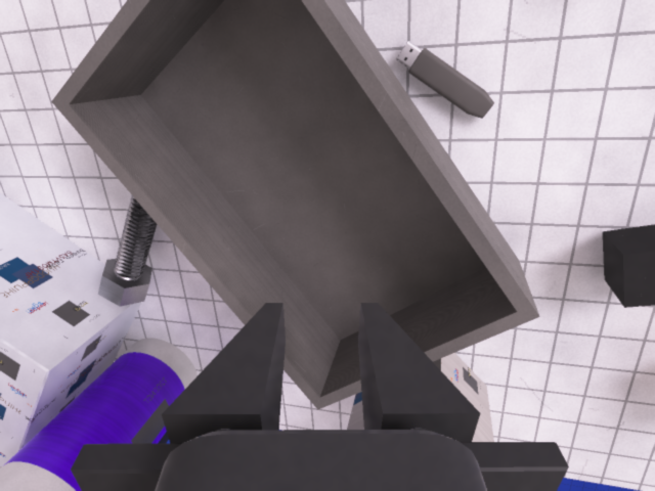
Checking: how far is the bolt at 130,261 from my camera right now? 22.9 cm
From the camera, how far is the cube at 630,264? 16.1 cm
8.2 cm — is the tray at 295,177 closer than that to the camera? No
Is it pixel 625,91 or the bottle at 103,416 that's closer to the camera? Pixel 625,91
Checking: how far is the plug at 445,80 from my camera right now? 16.6 cm
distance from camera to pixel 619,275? 16.8 cm
